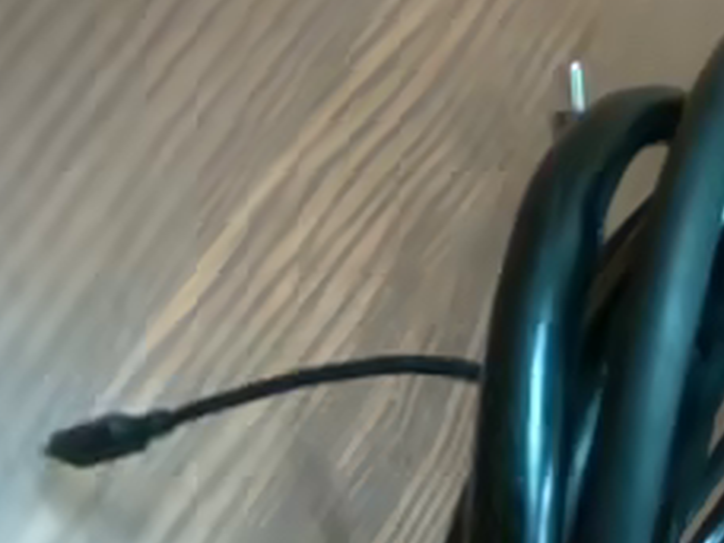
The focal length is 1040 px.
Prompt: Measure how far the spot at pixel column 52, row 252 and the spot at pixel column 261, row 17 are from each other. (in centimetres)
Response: Roughly 11.9 cm.

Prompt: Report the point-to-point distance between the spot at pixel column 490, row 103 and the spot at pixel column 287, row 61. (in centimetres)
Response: It's about 8.0 cm.

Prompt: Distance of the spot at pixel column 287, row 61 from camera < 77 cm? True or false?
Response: true

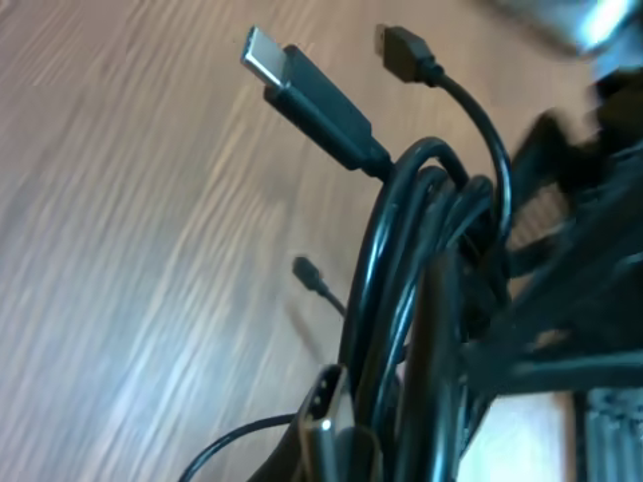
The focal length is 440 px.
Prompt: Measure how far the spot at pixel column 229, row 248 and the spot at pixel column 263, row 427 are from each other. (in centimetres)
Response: Roughly 14.0 cm.

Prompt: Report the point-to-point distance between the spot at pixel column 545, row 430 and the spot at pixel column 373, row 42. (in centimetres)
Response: It's about 43.6 cm.

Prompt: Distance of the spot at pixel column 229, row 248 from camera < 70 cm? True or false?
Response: true

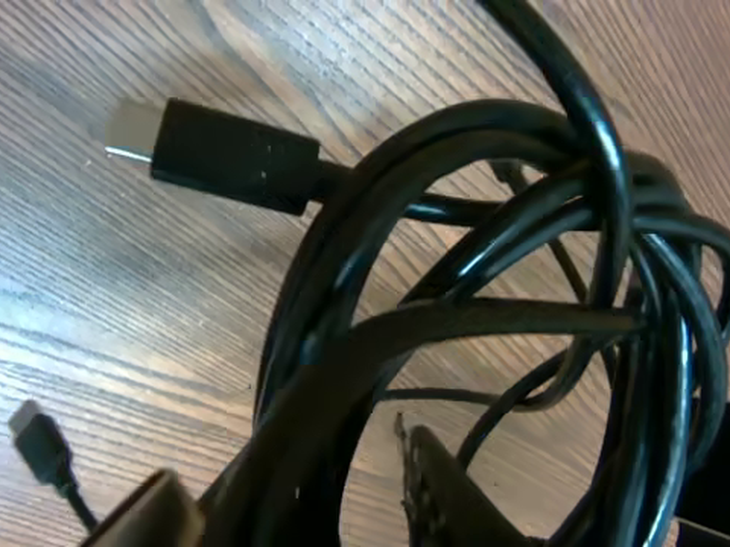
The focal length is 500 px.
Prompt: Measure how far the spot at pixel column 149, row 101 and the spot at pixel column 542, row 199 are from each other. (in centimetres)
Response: Roughly 19.0 cm.

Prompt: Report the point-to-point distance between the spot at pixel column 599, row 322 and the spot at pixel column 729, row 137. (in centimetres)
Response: It's about 30.9 cm.

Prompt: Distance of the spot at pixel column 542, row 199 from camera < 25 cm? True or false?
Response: true

